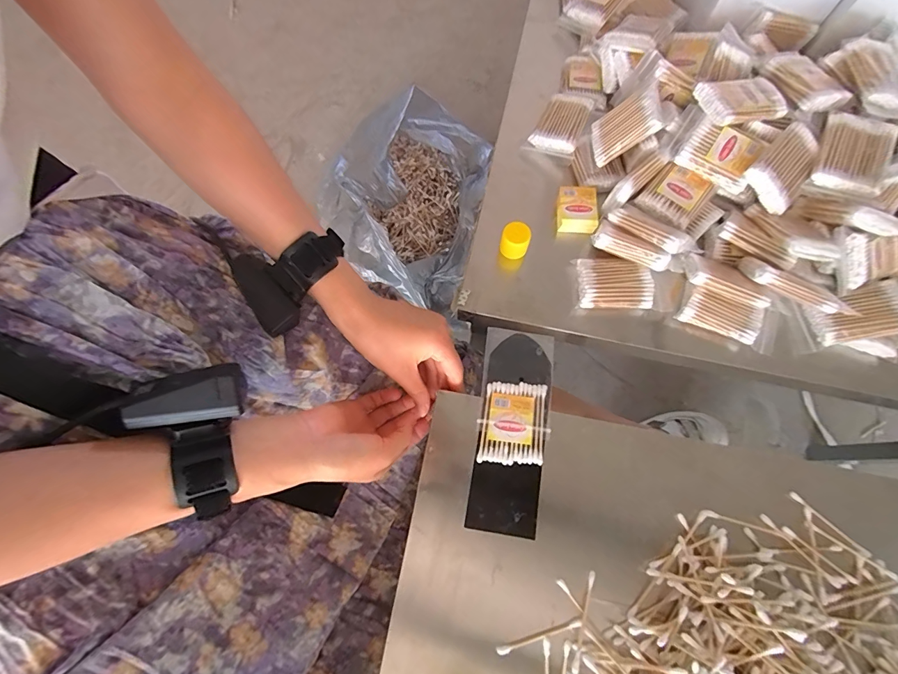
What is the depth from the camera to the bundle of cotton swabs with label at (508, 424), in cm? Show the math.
Edges: (510, 383), (510, 466)
True size across the line of sight ≈ 7.6 cm
Apparent size = 466 − 383 = 83 px
Focal length ≈ 400 px
Distance = focal length × true size ÷ apparent size = 400 × 7.6 ÷ 83 = 36.6 cm
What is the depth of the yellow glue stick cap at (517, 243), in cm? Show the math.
Edges: (515, 220), (515, 260)
True size across the line of sight ≈ 4.2 cm
Apparent size = 260 − 220 = 40 px
Distance = focal length × true size ÷ apparent size = 400 × 4.2 ÷ 40 = 42.0 cm
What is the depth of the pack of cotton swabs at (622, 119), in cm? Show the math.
Edges: (591, 147), (660, 102)
True size across the line of sight ≈ 8.8 cm
Apparent size = √((660 − 591)² + (147 − 102)²) = 82 px
Distance = focal length × true size ÷ apparent size = 400 × 8.8 ÷ 82 = 42.9 cm
